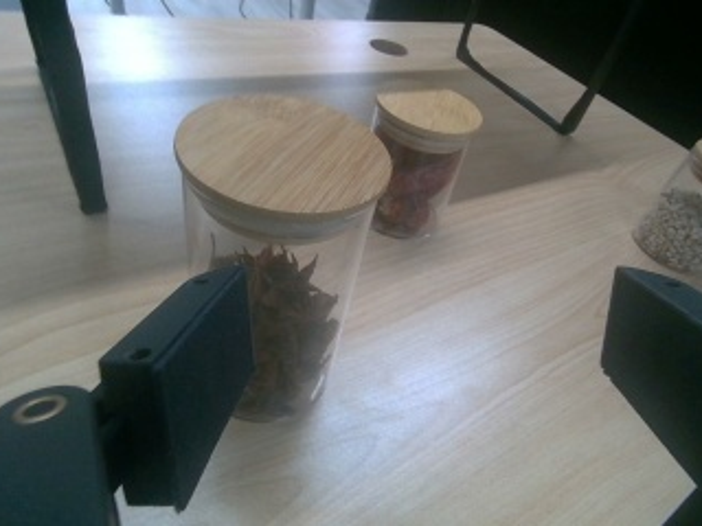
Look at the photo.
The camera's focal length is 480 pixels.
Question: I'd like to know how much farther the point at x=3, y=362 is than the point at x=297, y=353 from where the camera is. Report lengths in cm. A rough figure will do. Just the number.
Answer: 3

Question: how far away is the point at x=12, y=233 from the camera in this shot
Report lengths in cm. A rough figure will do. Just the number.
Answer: 26

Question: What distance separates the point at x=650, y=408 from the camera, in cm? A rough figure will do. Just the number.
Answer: 8

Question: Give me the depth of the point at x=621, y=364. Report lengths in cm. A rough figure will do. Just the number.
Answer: 9

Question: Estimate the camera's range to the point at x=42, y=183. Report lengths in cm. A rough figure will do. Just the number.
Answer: 29

